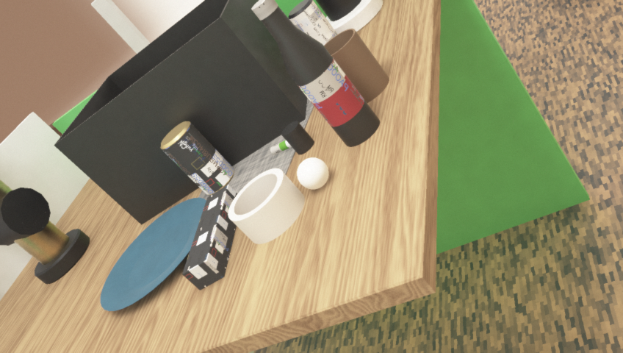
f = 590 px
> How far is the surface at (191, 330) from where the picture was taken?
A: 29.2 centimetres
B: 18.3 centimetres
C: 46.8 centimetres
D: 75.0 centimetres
D
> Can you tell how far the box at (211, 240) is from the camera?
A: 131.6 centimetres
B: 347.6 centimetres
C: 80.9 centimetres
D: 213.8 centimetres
C
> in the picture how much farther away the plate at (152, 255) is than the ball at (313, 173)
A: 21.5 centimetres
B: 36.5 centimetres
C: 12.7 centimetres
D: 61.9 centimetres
A
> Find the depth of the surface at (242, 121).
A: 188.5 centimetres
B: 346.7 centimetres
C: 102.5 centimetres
C
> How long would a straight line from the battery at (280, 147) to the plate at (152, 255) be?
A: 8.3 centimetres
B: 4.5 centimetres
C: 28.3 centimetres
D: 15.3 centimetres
C
